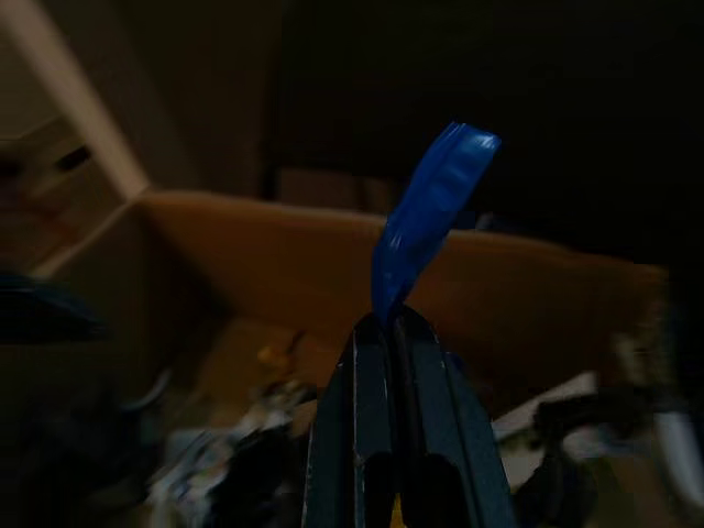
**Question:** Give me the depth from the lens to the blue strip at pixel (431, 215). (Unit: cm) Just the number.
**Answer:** 9.8

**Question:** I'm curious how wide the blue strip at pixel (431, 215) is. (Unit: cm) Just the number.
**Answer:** 1.3

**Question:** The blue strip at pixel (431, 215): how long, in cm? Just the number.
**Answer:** 4.6

